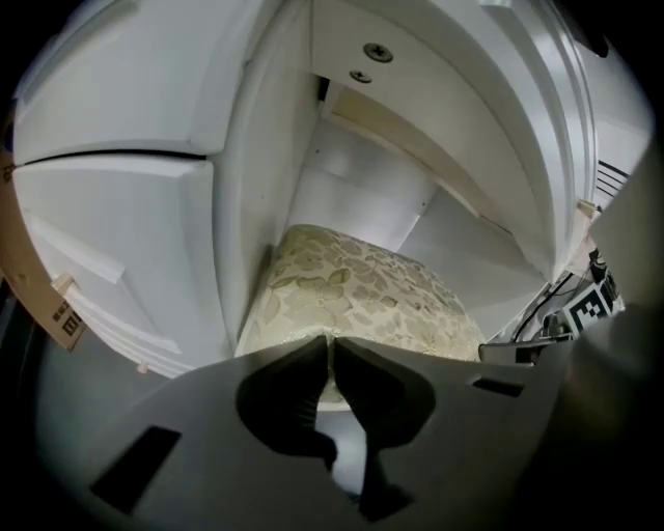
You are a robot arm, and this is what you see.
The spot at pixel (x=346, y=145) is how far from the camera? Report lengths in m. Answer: ~0.491 m
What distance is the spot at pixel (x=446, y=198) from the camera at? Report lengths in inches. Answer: ~22.7 in
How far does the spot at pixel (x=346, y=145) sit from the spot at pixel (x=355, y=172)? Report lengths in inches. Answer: ~4.3 in
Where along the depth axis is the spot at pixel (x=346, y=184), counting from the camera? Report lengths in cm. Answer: ~58.9 cm
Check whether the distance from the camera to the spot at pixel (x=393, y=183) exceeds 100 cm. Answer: no
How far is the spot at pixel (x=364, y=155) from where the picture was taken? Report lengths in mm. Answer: ~517 mm
